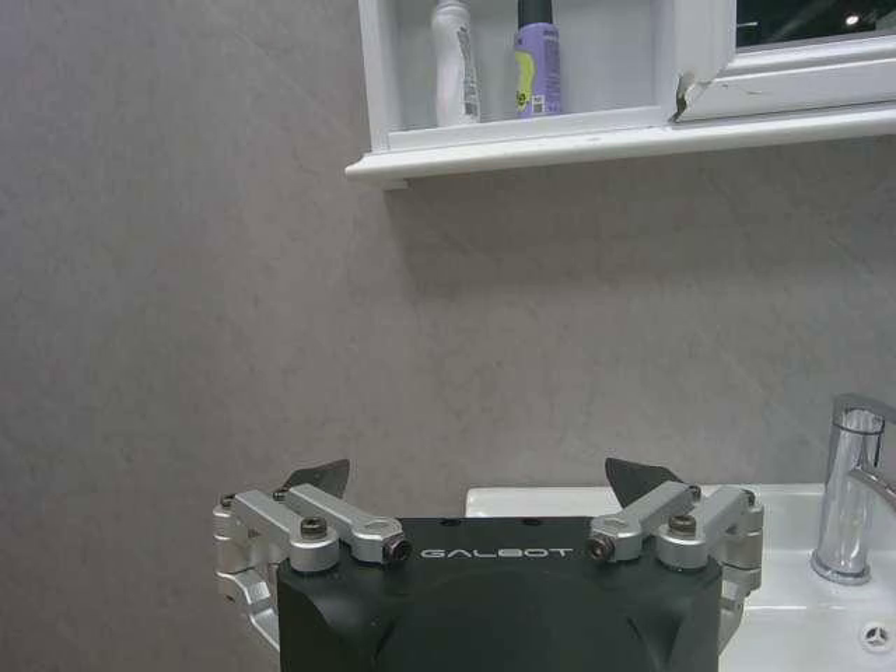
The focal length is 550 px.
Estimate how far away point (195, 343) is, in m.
0.665
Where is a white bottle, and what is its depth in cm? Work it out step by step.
Pixel: (451, 63)
Endpoints: (436, 64), (474, 62)
Size in the image = sqrt((474 - 436)^2 + (64 - 62)^2) = 38 px
Physical size ≈ 3.6 cm
Depth = focal length * physical size / size in the image = 550 * 3.6 / 38 = 52.1 cm
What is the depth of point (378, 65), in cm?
49.9
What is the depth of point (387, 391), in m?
0.645
